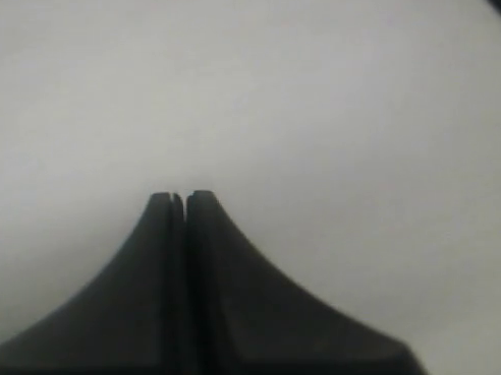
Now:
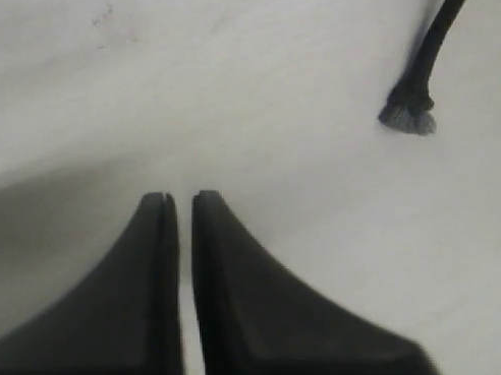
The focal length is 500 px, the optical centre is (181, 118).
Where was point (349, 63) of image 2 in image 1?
[388, 2]
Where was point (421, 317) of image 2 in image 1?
[488, 228]
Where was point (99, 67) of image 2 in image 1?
out of view
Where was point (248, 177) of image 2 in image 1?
[313, 78]
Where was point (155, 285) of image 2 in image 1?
on the gripper
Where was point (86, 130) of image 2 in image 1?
[195, 32]
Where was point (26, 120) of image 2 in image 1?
[159, 21]
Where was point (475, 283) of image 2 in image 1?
out of view
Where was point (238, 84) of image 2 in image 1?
[301, 11]
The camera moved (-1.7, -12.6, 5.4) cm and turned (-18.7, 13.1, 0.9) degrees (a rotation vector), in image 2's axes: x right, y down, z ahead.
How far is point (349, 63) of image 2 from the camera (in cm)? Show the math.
Same point in image 1: (388, 2)
Lens distortion: small
Corrected for the turn = (388, 2) rotated by (18.7, -13.1, -0.9) degrees = (279, -179)
Disparity in y = -179 - 63 = -242 px
Pixels from centre = -179 - 118 = -297 px
Depth = (focal length * move down - pixels from centre * move ahead) / disparity = (500 * (-12.6) - (-297) * 5.4) / (-242) = (-6300 - (-1603.8)) / (-242) = -4696.2 / (-242) = 19.4 cm
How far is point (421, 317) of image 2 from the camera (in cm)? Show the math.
Same point in image 1: (488, 228)
Lens distortion: small
Corrected for the turn = (488, 228) rotated by (18.7, -13.1, -0.9) degrees = (344, 56)
Disparity in y = 56 - 317 = -261 px
Pixels from centre = 56 - 118 = -62 px
Depth = (focal length * move down - pixels from centre * move ahead) / disparity = (500 * (-12.6) - (-62) * 5.4) / (-261) = (-6300 - (-334.8)) / (-261) = -5965.2 / (-261) = 22.9 cm
